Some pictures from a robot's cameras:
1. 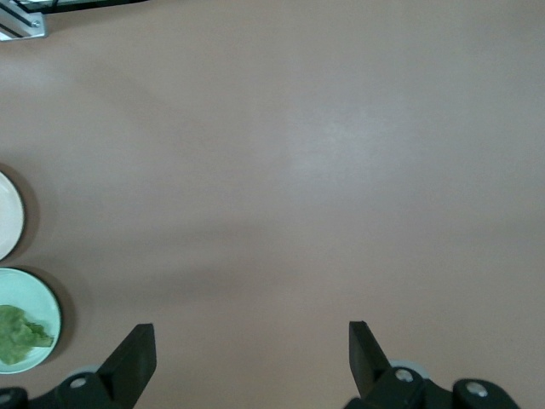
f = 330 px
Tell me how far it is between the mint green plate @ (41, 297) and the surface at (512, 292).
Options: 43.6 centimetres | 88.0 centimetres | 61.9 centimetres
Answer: 88.0 centimetres
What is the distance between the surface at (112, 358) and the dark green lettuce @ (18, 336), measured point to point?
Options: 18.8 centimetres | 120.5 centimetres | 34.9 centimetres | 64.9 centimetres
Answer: 64.9 centimetres
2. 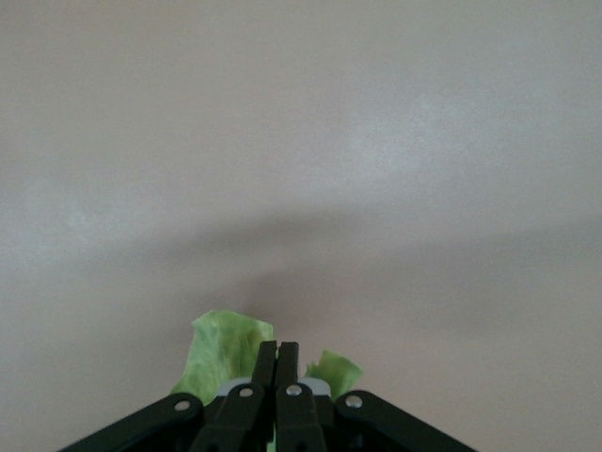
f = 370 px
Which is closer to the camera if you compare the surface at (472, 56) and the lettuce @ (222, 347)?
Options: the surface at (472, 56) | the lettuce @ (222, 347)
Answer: the lettuce @ (222, 347)
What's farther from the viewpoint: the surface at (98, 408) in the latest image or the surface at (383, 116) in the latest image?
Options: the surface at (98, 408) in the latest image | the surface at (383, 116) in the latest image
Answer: the surface at (98, 408) in the latest image
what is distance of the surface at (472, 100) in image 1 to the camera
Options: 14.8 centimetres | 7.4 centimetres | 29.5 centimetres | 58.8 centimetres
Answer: 58.8 centimetres
